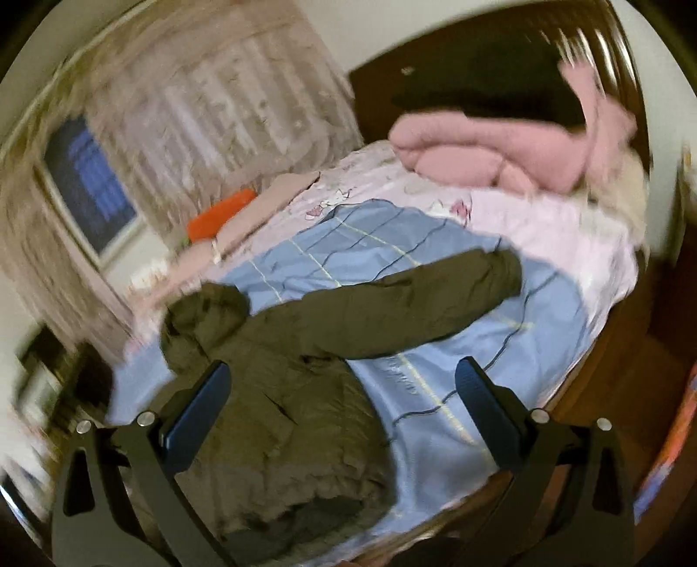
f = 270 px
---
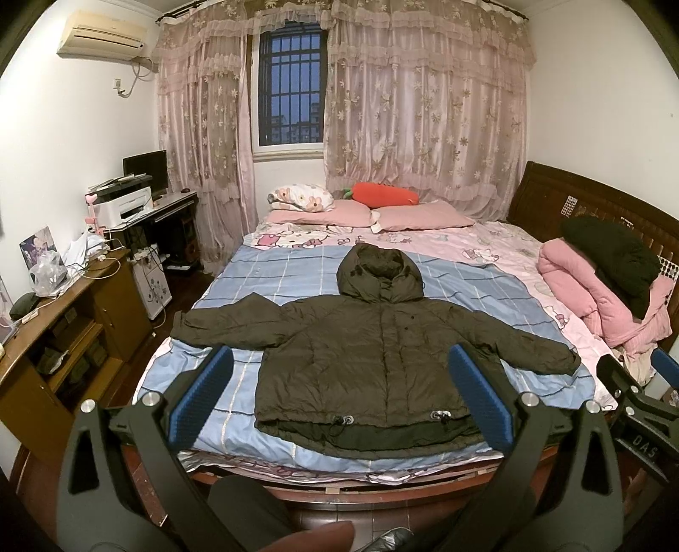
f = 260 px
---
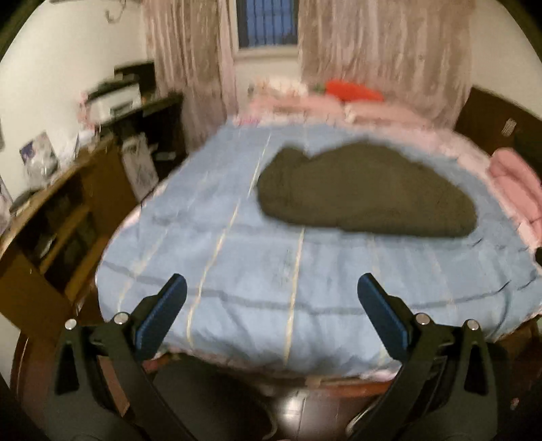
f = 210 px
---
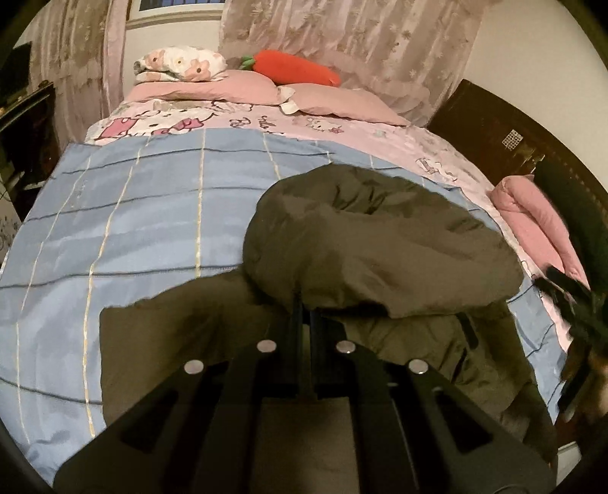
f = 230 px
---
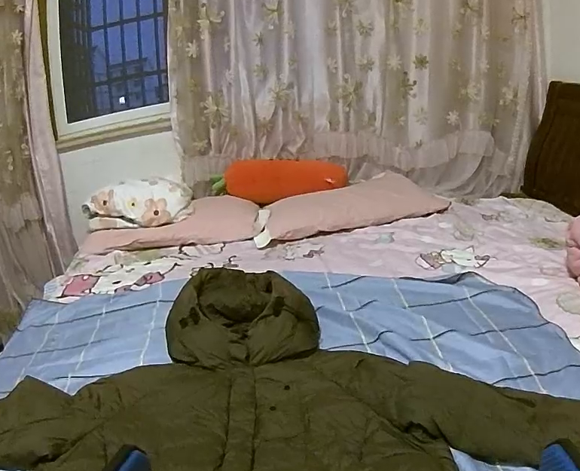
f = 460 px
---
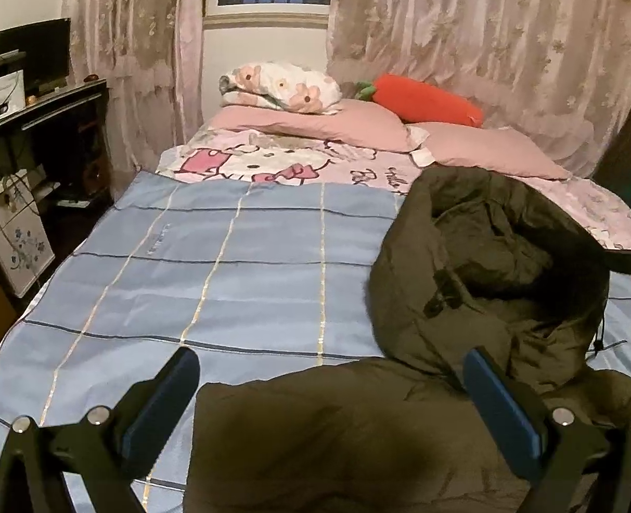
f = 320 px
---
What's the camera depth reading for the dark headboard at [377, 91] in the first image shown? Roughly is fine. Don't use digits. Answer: One hundred thirty-six centimetres.
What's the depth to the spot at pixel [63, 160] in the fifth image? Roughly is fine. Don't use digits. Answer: One hundred ninety-four centimetres.
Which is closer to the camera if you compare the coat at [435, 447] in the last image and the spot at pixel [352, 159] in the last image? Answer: The coat at [435, 447] in the last image.
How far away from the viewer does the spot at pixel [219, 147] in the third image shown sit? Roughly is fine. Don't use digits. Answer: Eighty-two centimetres.
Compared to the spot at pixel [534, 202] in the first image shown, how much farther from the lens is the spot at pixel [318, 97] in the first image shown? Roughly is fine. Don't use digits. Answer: One hundred five centimetres.
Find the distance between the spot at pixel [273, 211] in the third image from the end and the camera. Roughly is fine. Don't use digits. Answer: Nineteen centimetres.
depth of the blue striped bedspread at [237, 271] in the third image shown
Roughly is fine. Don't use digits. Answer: Thirty-five centimetres.
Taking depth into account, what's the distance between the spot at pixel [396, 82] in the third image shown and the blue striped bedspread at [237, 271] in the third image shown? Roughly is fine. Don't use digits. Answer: One hundred eighty-eight centimetres.
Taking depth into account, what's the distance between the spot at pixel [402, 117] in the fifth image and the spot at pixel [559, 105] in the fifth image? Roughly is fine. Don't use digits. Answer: Seventy-four centimetres.
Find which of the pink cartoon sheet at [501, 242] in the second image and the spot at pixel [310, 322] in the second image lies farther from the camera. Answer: The pink cartoon sheet at [501, 242] in the second image.
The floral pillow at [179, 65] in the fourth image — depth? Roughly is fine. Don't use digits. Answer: Sixty-one centimetres.
